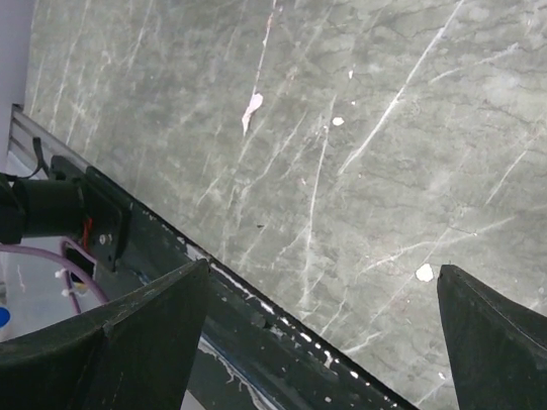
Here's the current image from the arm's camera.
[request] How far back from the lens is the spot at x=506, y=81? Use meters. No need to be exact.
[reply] Maybe 0.19 meters.
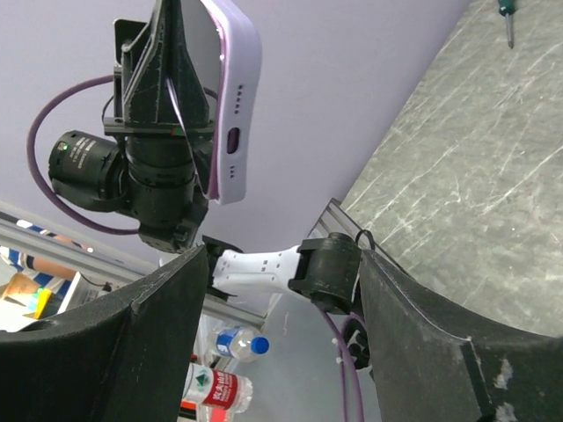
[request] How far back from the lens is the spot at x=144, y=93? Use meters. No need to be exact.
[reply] Maybe 0.24 meters.
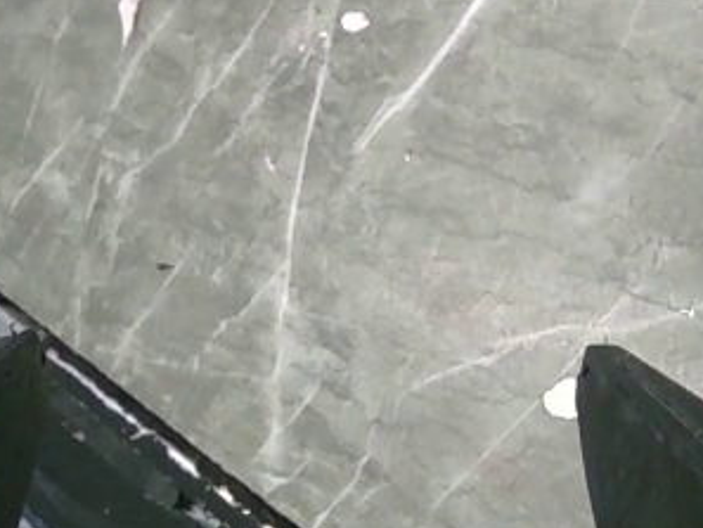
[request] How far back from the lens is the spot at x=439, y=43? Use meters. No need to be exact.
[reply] Maybe 0.24 meters.
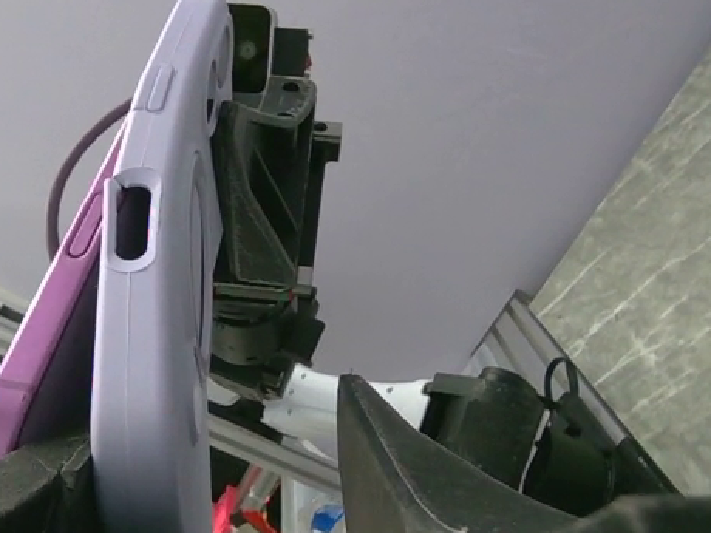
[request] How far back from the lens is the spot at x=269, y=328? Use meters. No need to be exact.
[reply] Maybe 0.34 meters.
